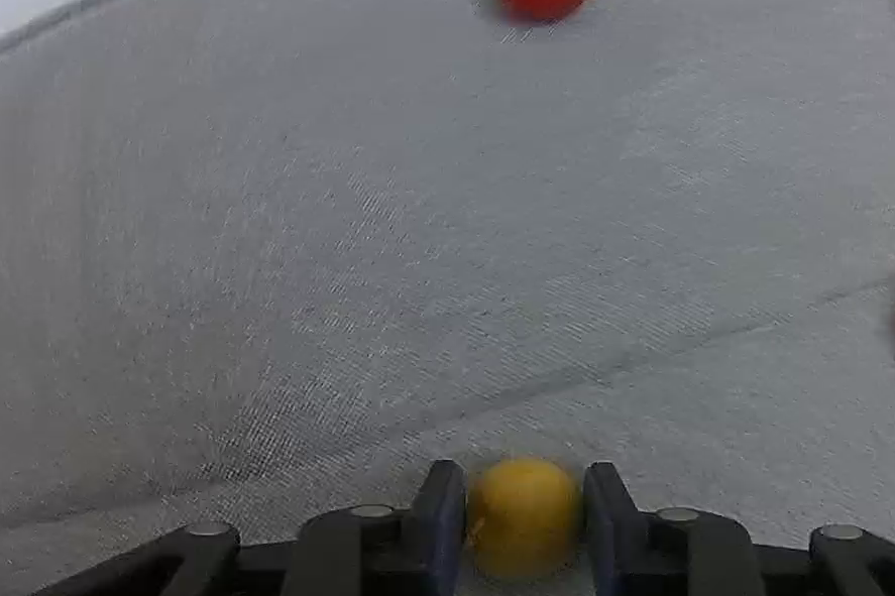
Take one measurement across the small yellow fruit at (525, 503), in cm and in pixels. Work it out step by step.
Actual span: about 2.4 cm
Edges: (525, 457), (525, 579)
Span in the image = 579 - 457 = 122 px
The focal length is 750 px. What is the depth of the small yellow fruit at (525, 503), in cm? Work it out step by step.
Distance = focal length * actual span / span in the image = 750 * 2.4 / 122 = 14.8 cm
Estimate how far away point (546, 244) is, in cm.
19.5
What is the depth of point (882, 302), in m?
0.18
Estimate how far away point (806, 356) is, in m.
0.18
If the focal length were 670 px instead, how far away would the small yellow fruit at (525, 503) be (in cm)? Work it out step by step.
Distance = focal length * actual span / span in the image = 670 * 2.4 / 122 = 13.2 cm
